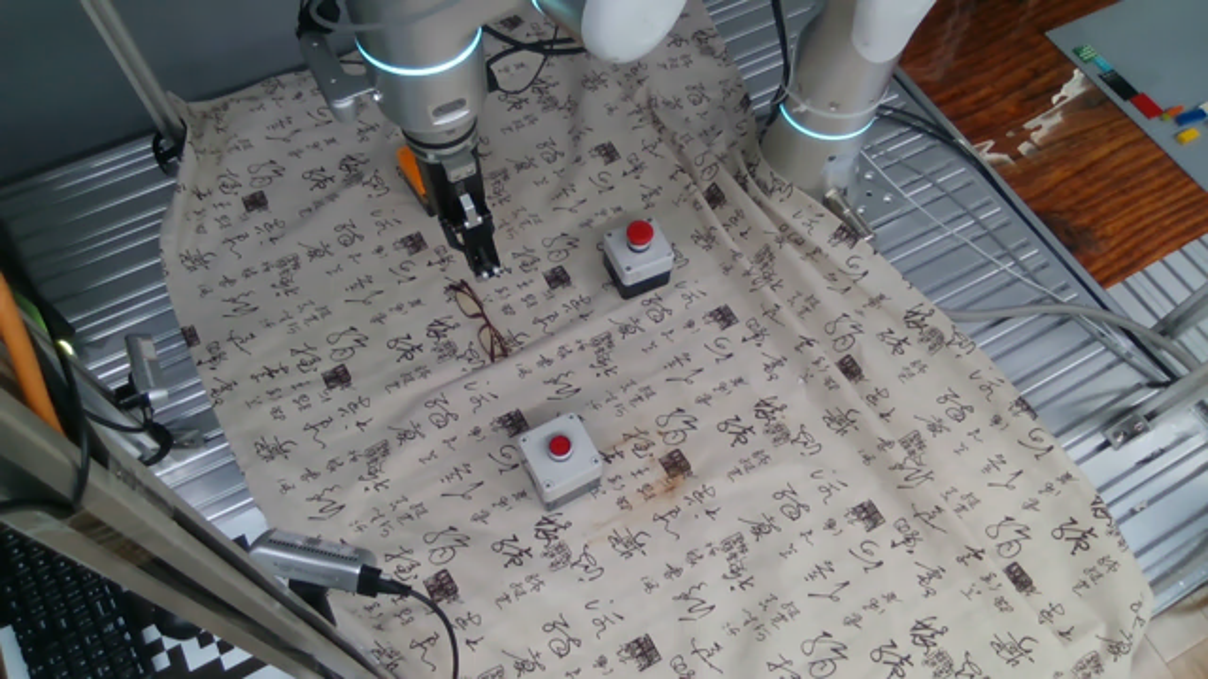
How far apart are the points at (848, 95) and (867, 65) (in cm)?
4.8
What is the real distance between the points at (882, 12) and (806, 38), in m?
0.123
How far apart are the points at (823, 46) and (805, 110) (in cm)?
9.6
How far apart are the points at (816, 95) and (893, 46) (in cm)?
10.4
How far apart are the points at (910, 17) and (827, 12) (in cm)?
8.7
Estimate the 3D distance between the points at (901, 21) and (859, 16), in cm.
5.2
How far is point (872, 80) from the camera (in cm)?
99.8
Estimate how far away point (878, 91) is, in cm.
102.7
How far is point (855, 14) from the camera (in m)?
0.903
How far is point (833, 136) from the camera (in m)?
1.076
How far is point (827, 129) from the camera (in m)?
1.066
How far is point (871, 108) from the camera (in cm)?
105.0
